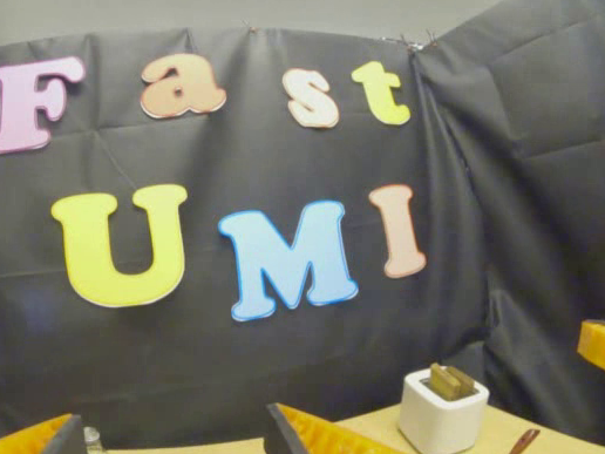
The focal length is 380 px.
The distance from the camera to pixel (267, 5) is 2406 mm.
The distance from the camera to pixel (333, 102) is 1168 mm.
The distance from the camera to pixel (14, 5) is 1785 mm.
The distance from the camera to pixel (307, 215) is 1058 mm.
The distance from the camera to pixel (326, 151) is 1119 mm.
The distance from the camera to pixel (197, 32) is 1067 mm.
